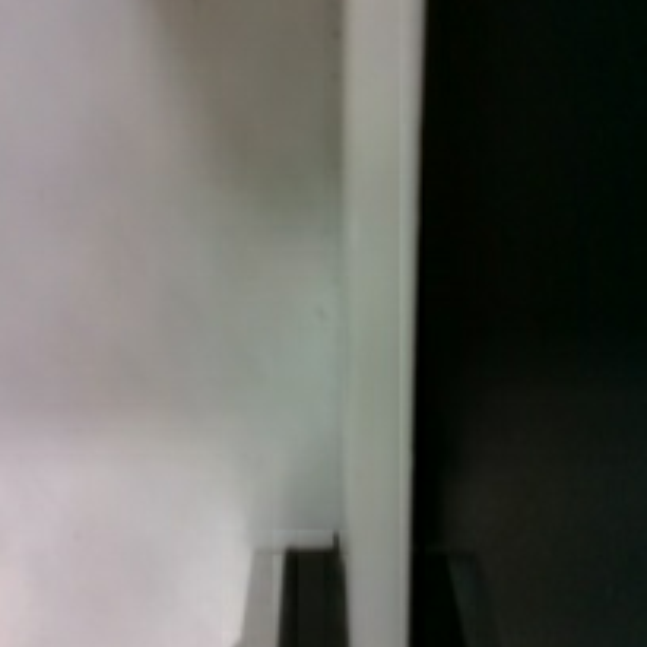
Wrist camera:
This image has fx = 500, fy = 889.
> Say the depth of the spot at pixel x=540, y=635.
The scene depth at the spot at pixel x=540, y=635 is 4.0 in.
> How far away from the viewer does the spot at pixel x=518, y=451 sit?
Relative to the camera, the spot at pixel x=518, y=451 sits at a depth of 3.7 in.
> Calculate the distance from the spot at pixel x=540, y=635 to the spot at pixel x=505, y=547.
The spot at pixel x=540, y=635 and the spot at pixel x=505, y=547 are 0.5 in apart.
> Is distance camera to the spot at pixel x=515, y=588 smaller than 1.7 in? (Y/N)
N
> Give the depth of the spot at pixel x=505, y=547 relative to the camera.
The spot at pixel x=505, y=547 appears at a camera distance of 3.9 in.
